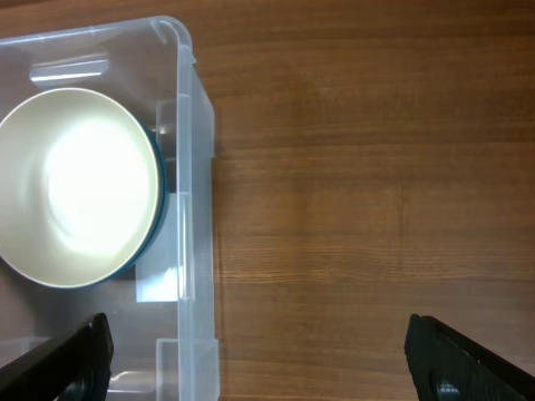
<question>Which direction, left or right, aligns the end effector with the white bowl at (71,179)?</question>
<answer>The answer is left.</answer>
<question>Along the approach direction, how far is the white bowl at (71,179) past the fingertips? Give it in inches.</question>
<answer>The white bowl at (71,179) is 11.9 inches ahead.</answer>
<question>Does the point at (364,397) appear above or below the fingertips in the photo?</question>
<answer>In the photo, the point at (364,397) is below the fingertips.</answer>
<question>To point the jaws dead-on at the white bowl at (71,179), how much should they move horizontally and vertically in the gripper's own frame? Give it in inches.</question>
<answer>It's 8.7 inches left and 3.0 inches down.</answer>
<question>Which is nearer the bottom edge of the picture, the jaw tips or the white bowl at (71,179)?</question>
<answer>The jaw tips are nearer the bottom of the picture than the white bowl at (71,179).</answer>
